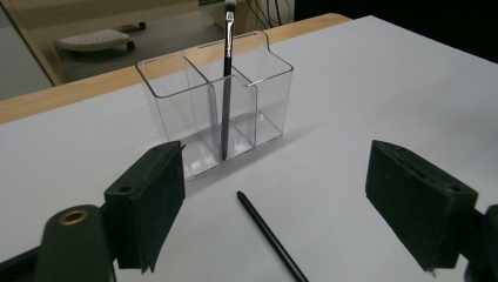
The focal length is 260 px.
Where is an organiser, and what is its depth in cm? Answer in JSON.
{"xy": [182, 74], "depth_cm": 23.8}
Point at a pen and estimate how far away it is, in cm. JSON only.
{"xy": [270, 237], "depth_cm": 20.7}
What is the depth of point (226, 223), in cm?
22.0
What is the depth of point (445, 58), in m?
0.434
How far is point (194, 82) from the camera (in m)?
0.234
